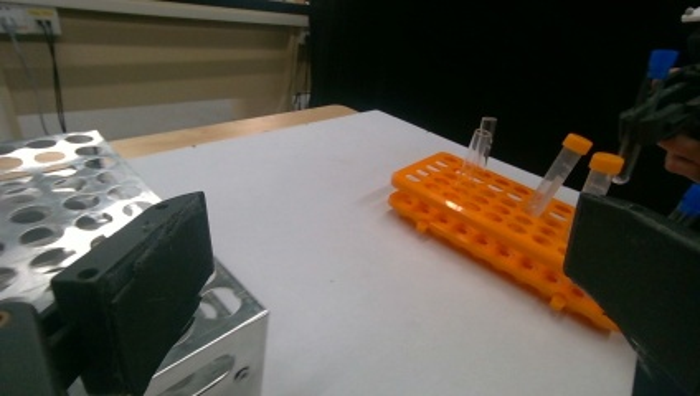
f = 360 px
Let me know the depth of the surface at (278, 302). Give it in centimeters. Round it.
27
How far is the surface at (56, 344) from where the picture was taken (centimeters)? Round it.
5
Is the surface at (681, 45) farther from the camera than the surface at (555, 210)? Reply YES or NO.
YES.
